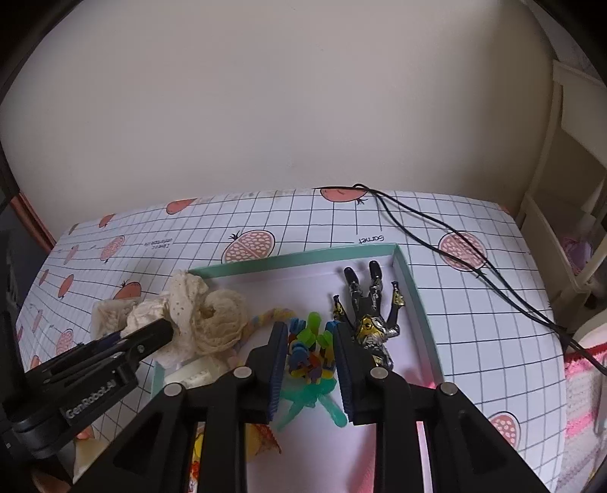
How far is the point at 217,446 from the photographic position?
0.04 meters

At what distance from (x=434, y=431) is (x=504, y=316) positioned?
20.2cm

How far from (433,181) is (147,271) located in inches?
18.77

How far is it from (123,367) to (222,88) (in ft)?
1.25

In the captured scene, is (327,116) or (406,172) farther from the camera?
(406,172)

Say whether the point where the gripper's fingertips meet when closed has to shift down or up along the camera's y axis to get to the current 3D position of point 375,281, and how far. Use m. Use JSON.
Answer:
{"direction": "up", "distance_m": 0.023}

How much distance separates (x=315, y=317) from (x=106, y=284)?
1.179 ft

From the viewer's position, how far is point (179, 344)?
0.505 ft

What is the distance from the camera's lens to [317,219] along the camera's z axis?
0.961 ft

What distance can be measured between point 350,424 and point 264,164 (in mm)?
387

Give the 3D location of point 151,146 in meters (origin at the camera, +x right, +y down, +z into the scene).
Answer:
(-0.315, -0.245, 0.352)

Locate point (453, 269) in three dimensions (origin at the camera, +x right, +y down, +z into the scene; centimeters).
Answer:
(16.0, 0.3, 21.8)

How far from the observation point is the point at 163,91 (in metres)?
0.27

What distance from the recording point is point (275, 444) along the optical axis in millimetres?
126

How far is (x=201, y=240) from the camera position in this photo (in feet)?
1.00

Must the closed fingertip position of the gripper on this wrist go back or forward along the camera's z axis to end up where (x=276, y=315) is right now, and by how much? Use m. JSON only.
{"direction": "forward", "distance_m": 0.073}

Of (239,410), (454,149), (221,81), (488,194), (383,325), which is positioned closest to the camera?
(239,410)

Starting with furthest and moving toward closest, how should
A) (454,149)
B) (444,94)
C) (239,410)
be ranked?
(454,149), (444,94), (239,410)

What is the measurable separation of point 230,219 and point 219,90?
0.22 meters

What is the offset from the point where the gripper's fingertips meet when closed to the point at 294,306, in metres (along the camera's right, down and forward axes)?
(-0.012, 0.001, 0.087)

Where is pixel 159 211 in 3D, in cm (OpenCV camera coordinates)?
(-28.8, -10.8, 38.1)

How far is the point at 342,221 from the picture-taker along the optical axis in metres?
0.28

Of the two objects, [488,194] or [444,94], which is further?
[488,194]

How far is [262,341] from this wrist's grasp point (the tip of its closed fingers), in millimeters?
83

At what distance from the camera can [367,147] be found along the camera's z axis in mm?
323

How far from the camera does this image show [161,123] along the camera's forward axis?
31.6cm

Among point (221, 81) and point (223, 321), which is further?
point (221, 81)
